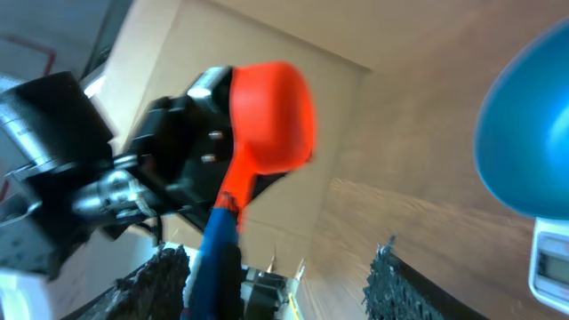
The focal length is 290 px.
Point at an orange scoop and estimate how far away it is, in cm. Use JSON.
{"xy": [271, 107], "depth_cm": 14.3}
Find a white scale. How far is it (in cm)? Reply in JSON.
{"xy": [549, 247], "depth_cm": 26.7}
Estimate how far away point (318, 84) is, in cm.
96.4
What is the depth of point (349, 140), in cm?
91.0
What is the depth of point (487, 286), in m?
0.334
